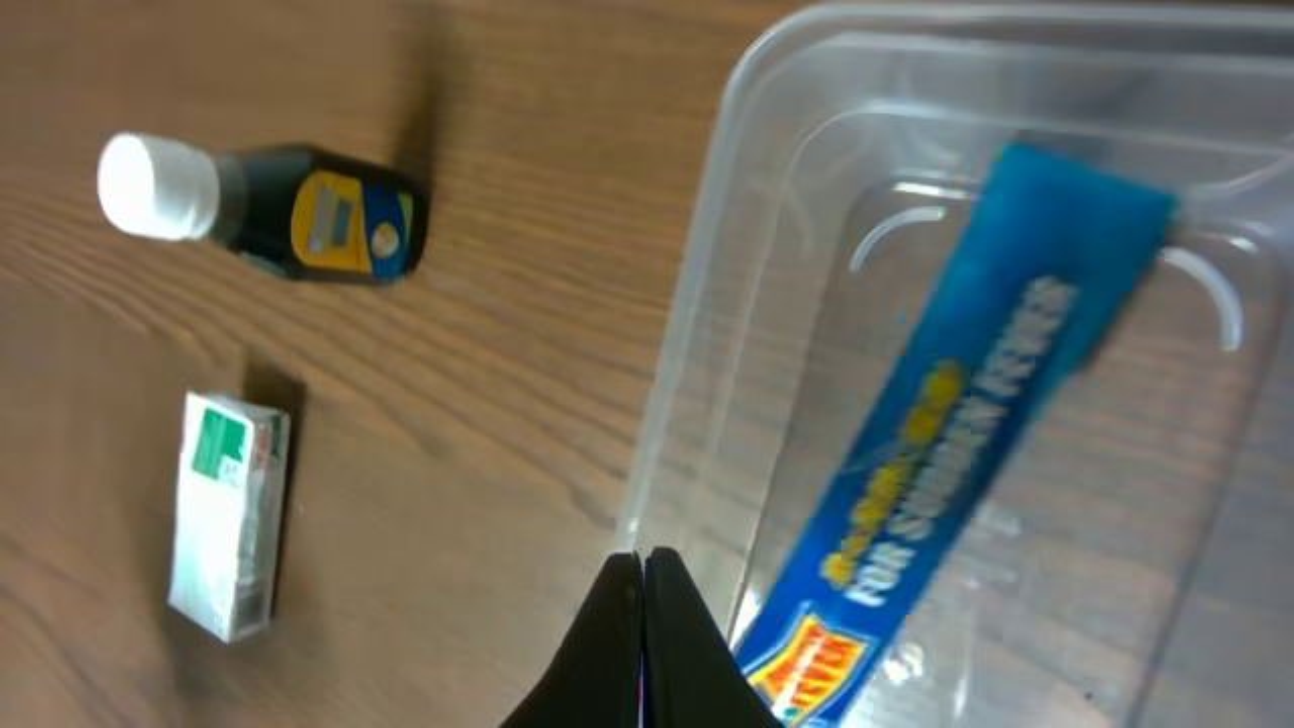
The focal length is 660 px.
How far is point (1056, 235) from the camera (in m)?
0.16
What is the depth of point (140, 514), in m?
0.41
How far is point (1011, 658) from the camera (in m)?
0.20
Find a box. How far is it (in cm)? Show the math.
Pixel: (235, 431)
Edges: (215, 634), (239, 401)
Apparent size = sqrt((239 - 215)^2 + (634 - 401)^2) = 234 px
True size: about 12.2 cm
Distance from the camera = focal length * true size / apparent size = 660 * 12.2 / 234 = 34.4 cm
